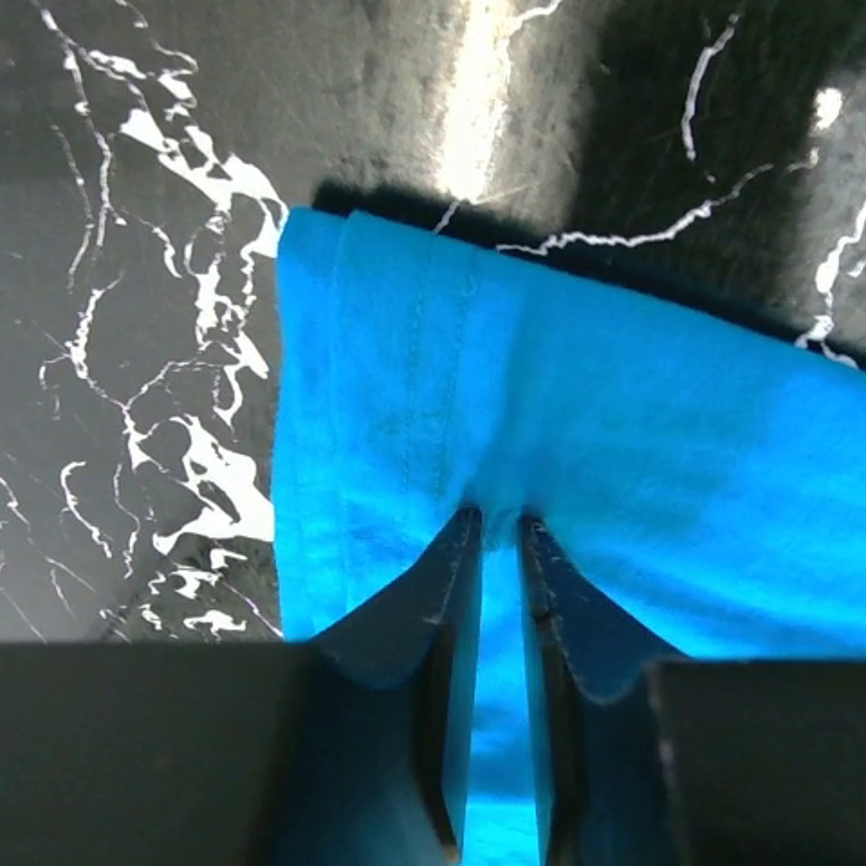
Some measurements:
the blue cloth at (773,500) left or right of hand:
right
